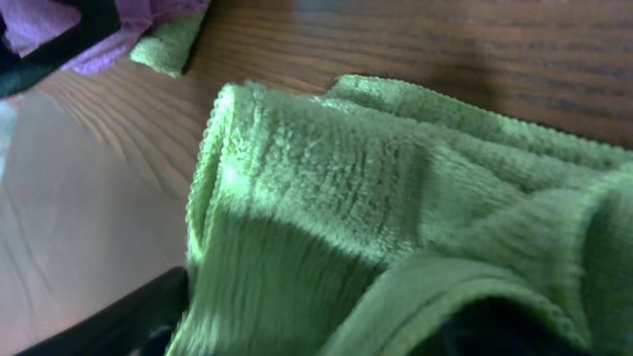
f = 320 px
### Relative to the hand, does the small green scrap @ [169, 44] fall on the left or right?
The answer is left.

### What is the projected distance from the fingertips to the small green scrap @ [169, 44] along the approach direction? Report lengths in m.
Around 0.176 m to go.

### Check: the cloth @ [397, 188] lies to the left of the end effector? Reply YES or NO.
NO.

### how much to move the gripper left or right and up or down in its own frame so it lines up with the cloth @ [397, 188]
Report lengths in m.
To line the gripper up with the cloth @ [397, 188] in its own frame, it should move 0.026 m to the right and 0.026 m up.

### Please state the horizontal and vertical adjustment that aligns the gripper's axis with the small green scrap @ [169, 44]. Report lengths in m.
It's 0.105 m to the left and 0.062 m up.

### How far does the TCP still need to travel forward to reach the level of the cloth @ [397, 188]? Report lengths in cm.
It's 1.7 cm.

